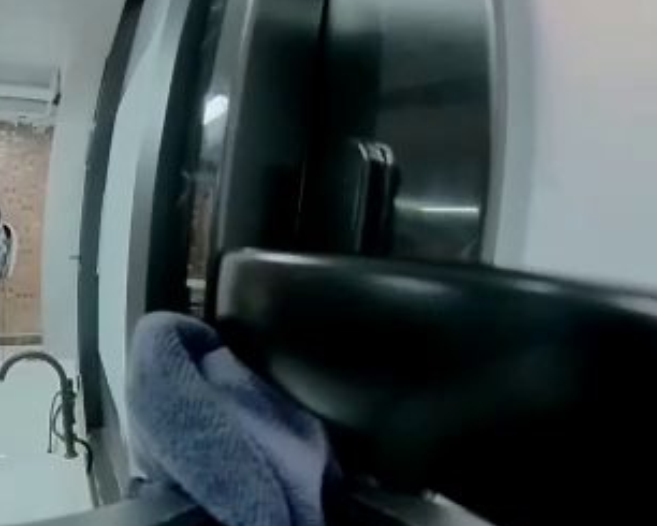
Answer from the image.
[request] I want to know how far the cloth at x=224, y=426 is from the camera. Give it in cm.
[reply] I'd say 7.8 cm.
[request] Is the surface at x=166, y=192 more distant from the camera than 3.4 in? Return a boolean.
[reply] True
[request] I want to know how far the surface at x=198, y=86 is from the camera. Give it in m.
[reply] Around 0.144 m.
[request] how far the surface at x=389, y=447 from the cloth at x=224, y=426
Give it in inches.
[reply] I get 2.0 in.
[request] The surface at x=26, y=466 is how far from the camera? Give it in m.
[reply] Looks like 0.878 m.
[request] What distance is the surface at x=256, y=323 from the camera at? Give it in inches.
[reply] Its depth is about 4.2 in.
